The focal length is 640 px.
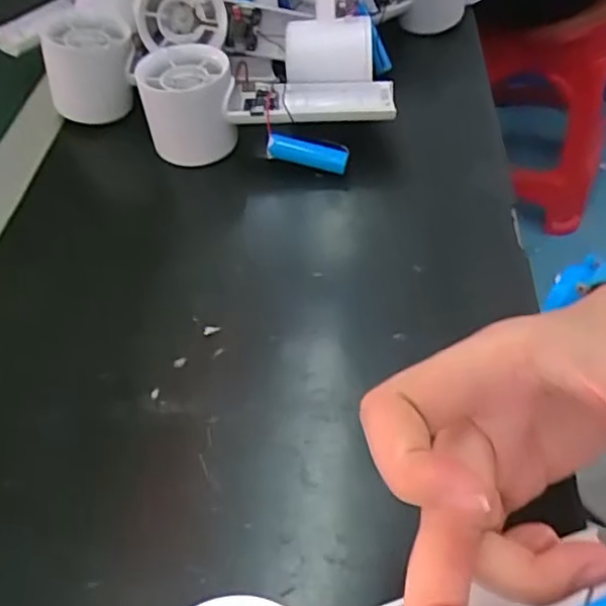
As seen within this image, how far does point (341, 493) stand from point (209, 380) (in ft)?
0.279

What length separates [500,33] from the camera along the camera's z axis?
0.956m

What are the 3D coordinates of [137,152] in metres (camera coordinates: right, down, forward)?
(-0.112, -0.102, 0.433)

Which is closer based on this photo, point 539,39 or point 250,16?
point 250,16

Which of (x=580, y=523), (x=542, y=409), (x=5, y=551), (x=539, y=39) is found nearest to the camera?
(x=542, y=409)

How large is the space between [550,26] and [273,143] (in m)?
0.881

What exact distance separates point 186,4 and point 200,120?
88mm

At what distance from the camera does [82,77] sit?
0.418 m

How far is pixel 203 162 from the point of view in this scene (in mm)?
410

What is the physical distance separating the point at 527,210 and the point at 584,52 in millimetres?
327

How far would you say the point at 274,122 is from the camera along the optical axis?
1.323 ft

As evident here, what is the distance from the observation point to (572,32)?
112.8 cm

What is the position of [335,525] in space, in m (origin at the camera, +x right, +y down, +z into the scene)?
(0.013, 0.088, 0.254)

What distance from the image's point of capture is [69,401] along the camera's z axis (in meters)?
0.310

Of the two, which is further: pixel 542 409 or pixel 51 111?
pixel 51 111

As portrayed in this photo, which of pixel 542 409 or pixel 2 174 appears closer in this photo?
pixel 542 409

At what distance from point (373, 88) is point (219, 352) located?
20.9cm

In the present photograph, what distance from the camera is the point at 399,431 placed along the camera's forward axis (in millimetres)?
169

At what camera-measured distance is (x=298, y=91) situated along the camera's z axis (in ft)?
1.353

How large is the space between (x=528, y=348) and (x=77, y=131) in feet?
1.217

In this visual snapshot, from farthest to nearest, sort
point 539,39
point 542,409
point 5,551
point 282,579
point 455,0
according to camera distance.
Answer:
1. point 539,39
2. point 455,0
3. point 5,551
4. point 282,579
5. point 542,409

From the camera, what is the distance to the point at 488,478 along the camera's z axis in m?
0.187

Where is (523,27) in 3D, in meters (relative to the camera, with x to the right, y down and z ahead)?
(0.347, -0.432, 1.007)
